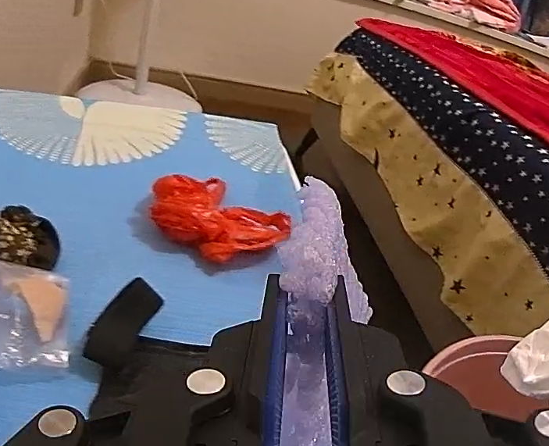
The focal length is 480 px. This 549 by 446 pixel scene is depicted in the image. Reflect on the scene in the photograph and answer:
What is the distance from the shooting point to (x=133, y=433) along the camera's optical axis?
0.067 meters

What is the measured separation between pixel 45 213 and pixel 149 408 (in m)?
0.378

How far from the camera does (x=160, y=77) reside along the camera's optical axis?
1.565 m

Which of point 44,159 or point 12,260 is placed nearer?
point 12,260

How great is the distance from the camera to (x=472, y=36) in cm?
164.8

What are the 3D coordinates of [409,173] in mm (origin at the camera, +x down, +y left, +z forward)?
(-80, -222, 768)

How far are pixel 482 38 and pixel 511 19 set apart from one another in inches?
7.16

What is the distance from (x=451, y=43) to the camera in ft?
3.296

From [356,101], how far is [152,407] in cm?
94.8

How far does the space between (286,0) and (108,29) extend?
61.4 cm

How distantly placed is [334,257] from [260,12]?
155.5cm

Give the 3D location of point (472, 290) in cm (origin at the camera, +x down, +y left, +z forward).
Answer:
(8.7, -24.2, 55.8)

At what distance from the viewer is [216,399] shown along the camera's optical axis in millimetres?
77

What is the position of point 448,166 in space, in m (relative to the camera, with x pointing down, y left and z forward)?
(-0.078, -0.249, 0.656)

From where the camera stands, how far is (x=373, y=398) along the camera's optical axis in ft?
0.263

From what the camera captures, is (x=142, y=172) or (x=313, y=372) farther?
(x=142, y=172)

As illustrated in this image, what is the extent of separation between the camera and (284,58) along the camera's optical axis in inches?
63.84

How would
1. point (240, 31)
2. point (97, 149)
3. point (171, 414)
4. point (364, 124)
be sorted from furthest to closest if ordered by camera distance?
point (240, 31) > point (364, 124) > point (97, 149) > point (171, 414)

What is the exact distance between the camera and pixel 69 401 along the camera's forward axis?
25.9cm

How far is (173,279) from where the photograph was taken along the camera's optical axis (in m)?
0.376

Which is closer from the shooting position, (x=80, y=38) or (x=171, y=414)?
(x=171, y=414)

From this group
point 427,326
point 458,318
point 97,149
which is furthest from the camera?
point 427,326

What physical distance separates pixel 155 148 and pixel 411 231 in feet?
1.305
